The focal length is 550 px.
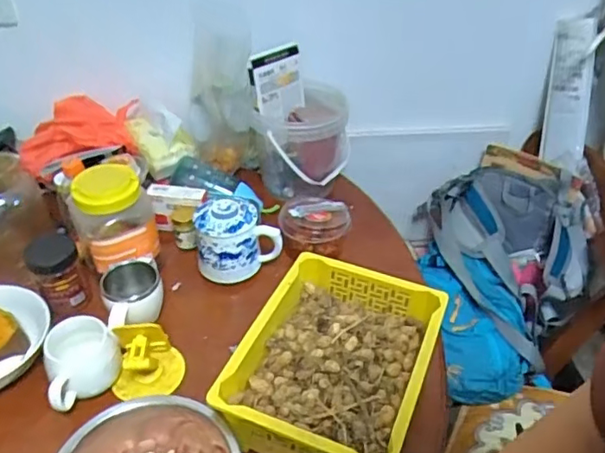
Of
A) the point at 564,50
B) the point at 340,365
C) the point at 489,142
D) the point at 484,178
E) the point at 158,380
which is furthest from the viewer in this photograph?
the point at 489,142

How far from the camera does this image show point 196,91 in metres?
0.967

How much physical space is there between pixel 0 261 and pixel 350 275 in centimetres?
55.5

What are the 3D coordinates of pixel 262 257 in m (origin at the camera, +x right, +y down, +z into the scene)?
(-0.065, 0.049, 0.889)

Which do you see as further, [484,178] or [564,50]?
[484,178]

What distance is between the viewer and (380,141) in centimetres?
113.8

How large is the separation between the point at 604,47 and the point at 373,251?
20.42 inches

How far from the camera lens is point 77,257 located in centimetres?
81.5

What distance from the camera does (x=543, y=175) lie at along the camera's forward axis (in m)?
1.059

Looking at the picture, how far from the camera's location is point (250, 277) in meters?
0.892

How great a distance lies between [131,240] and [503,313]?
73.5cm

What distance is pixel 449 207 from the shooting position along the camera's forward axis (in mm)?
1135

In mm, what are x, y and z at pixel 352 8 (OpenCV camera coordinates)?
(54, -239, 605)

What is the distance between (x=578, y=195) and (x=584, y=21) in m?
0.339

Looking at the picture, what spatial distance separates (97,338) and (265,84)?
494 millimetres

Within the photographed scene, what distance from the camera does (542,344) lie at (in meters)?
1.111

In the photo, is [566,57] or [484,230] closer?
[566,57]

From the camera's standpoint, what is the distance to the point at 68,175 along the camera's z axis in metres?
0.855

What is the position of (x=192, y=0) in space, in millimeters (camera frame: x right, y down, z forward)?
(-175, -358, 877)

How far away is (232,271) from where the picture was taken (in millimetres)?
858

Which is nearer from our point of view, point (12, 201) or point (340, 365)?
point (340, 365)

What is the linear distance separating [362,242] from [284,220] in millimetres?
218

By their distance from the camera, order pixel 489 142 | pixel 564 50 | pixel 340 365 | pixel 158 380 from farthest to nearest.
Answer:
pixel 489 142
pixel 564 50
pixel 158 380
pixel 340 365
